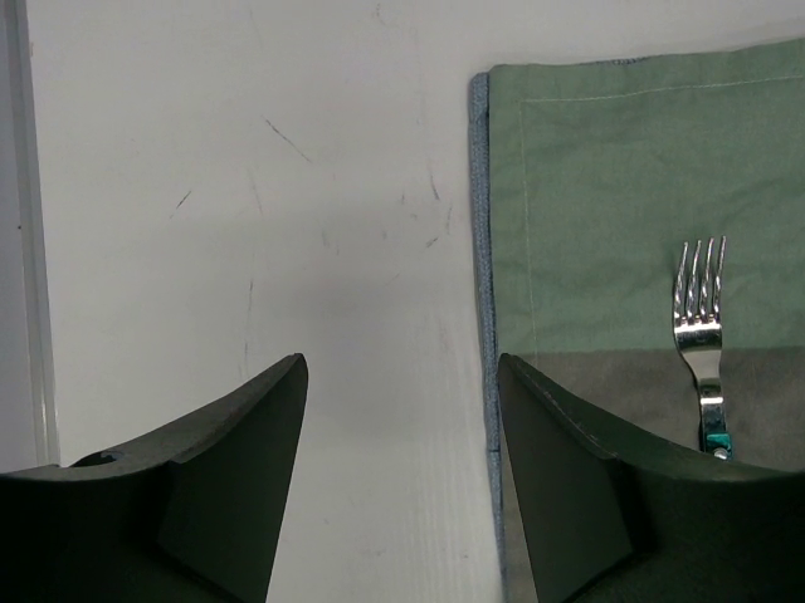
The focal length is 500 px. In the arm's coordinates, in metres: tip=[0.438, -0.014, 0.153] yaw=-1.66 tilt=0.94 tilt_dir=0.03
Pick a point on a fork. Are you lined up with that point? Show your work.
Fork: pixel (697, 292)
Going straight down, the gripper lands at: (443, 350)
Gap right in the image ≈ 0.135 m
Gap up in the image ≈ 0.031 m
Image right, in the arm's axes = (cos(yaw), sin(yaw)) = (cos(-1.66), sin(-1.66)) = (-0.089, -0.996)
Image up, in the arm's axes = (-sin(yaw), cos(yaw)) = (0.996, -0.089)
Move = gap right × image right + gap up × image up = 0.135 × (-0.089, -0.996) + 0.031 × (0.996, -0.089) = (0.019, -0.137) m
Goal = tip + move = (0.438, -0.014) + (0.019, -0.137) = (0.457, -0.151) m
Distance to move = √(0.019² + (-0.137)²) = 0.138 m
Lined up (within 0.02 m)? 0.138 ≥ 0.02, so no
